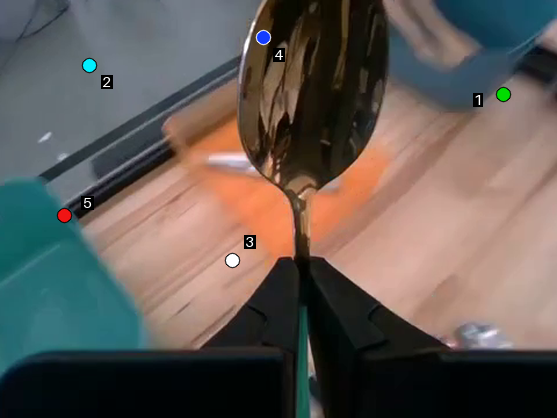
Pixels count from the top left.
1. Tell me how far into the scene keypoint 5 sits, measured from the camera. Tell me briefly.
The camera is 42.3 cm from keypoint 5.
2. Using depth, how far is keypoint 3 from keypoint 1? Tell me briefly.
Close to 50.7 cm.
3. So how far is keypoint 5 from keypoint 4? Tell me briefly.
Best guess: 41.5 cm.
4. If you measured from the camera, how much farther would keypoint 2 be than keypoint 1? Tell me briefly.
Looks like 140.2 cm.
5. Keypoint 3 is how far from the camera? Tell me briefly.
Depth: 47.1 cm.
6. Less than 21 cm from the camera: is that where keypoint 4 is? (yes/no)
Yes.
